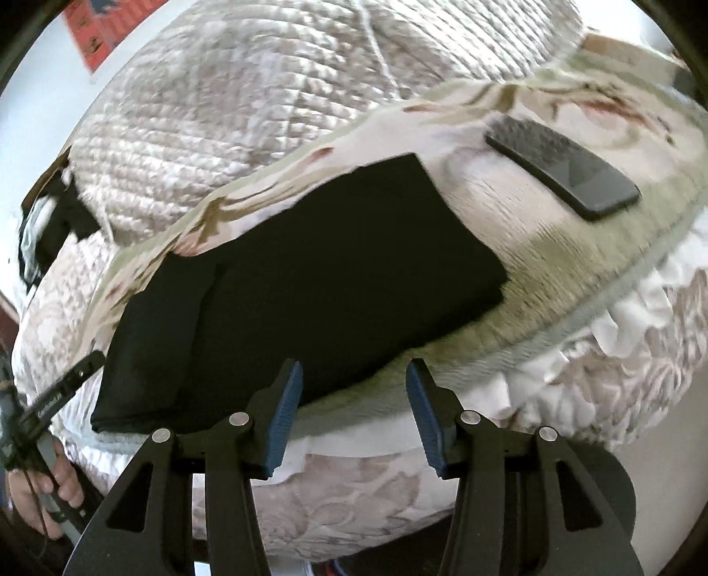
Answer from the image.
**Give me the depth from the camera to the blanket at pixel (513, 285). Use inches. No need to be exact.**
Roughly 5 inches.

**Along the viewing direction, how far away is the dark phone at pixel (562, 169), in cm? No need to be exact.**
15 centimeters, roughly.

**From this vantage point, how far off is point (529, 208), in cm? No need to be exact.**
15 centimeters.

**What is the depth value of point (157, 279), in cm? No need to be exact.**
It's 28 centimeters away.

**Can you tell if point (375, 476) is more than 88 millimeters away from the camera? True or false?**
True

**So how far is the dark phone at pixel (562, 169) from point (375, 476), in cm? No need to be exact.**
Somewhere around 25 centimeters.

